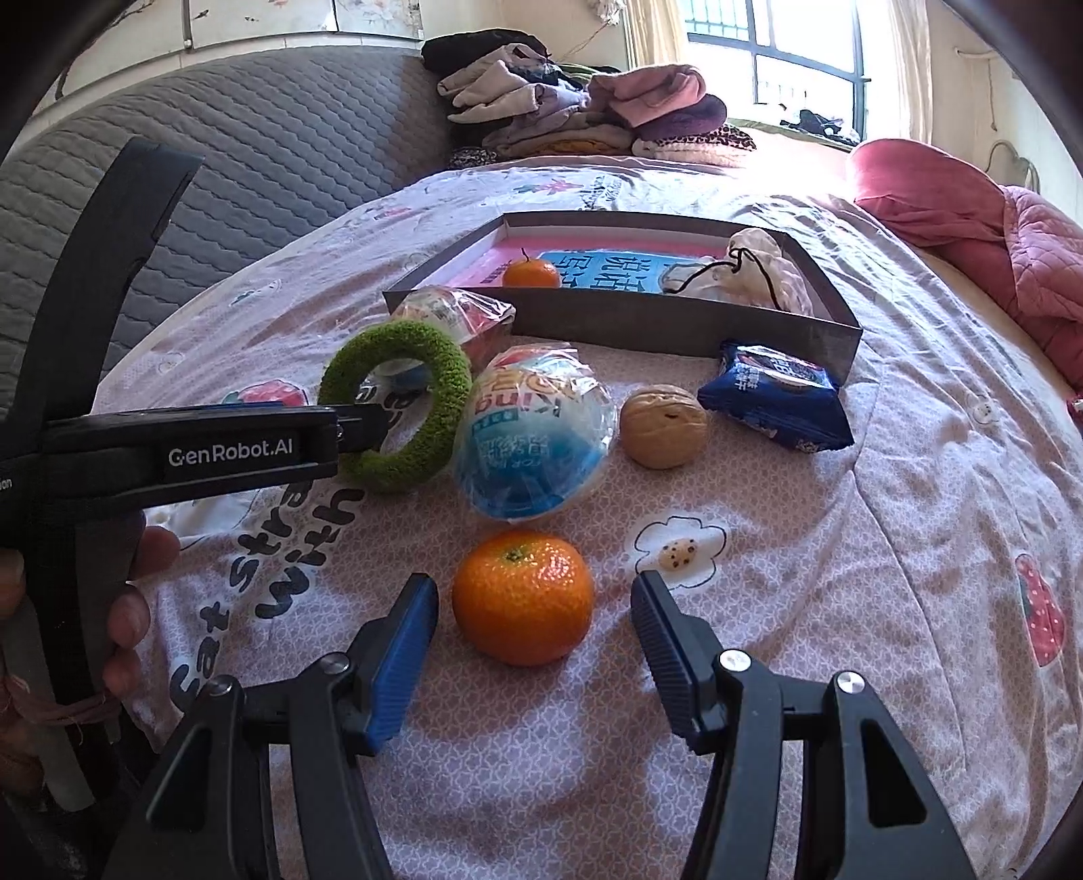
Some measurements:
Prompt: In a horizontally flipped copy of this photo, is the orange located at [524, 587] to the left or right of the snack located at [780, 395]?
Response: right

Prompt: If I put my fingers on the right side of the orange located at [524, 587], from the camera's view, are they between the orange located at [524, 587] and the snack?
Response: yes

